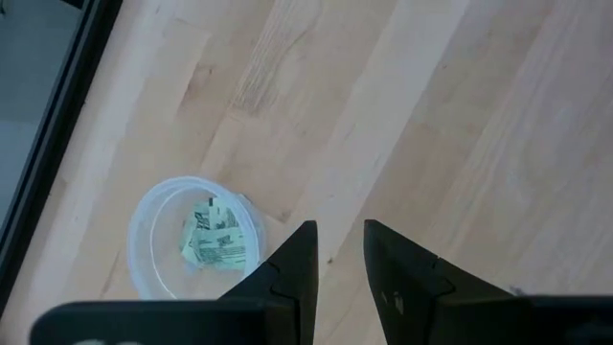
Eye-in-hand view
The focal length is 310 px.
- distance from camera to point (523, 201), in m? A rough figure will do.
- 0.19 metres
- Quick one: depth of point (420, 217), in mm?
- 211 millimetres
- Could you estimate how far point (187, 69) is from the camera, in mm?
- 270 millimetres
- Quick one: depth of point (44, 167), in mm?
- 309 millimetres
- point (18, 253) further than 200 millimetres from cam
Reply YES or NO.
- YES
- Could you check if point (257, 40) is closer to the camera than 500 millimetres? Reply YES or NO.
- YES
